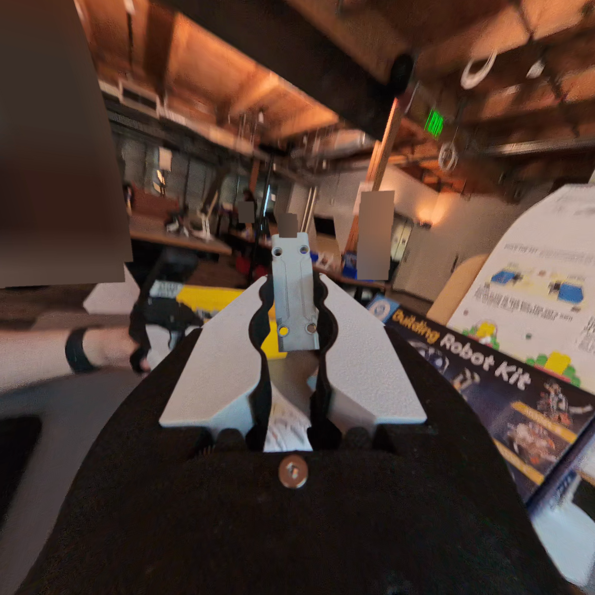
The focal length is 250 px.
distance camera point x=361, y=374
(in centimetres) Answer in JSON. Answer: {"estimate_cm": 7.5}
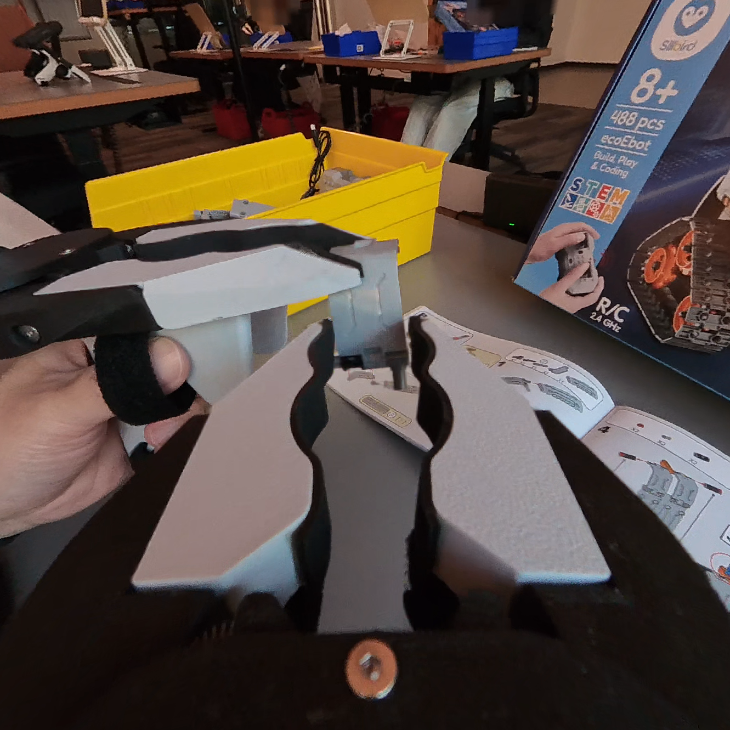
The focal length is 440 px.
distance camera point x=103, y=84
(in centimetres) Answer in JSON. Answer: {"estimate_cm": 139.6}
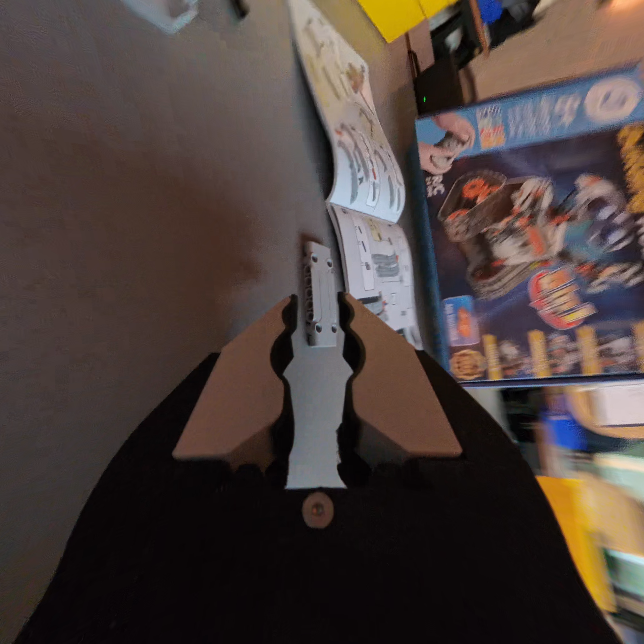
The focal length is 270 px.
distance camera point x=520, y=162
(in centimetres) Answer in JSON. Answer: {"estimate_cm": 29.4}
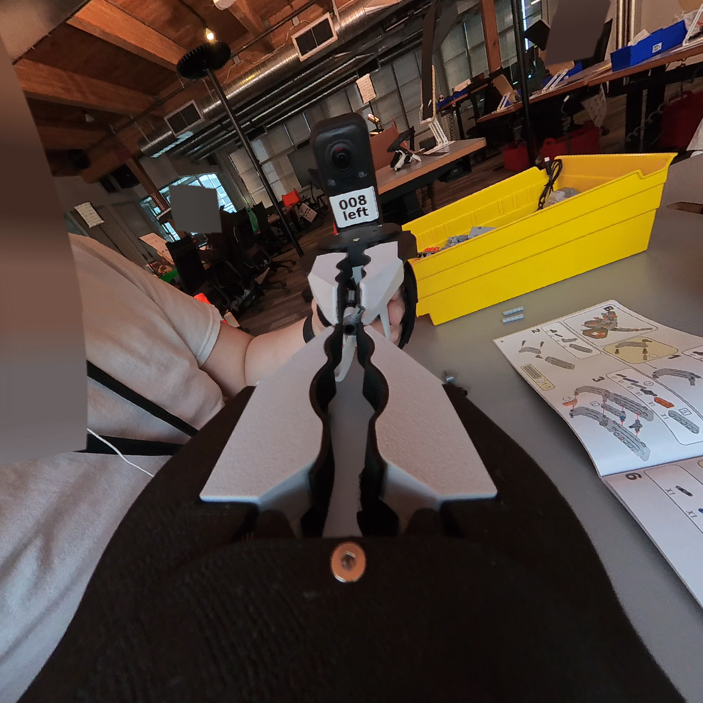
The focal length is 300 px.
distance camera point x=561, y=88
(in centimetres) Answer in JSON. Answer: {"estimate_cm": 228.3}
